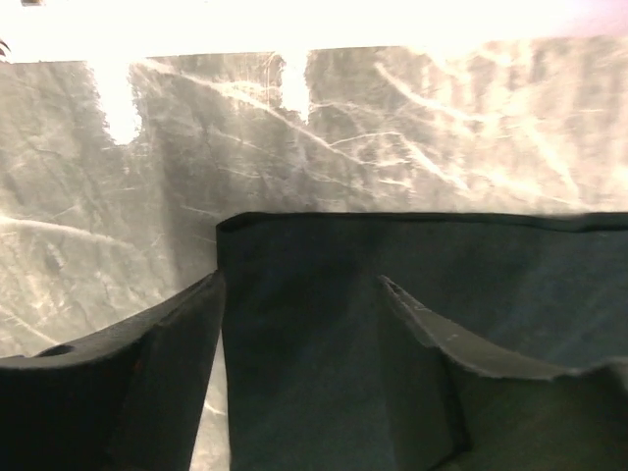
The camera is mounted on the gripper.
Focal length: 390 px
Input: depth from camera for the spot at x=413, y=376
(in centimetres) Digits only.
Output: 9.1
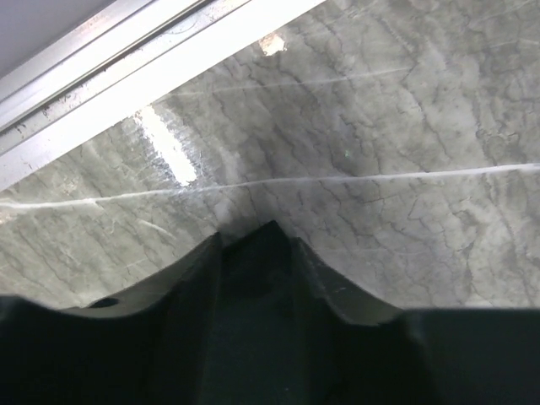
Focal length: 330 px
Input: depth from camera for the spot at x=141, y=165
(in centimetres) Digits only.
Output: 14.3
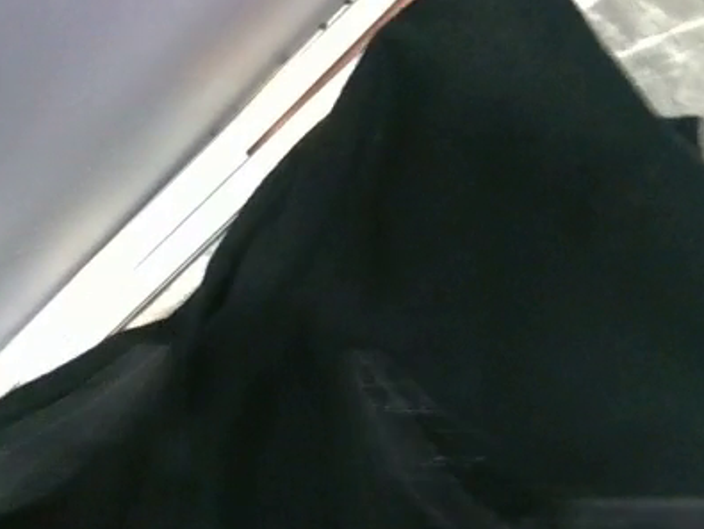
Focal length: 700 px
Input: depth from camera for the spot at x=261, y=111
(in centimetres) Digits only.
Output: 22.3
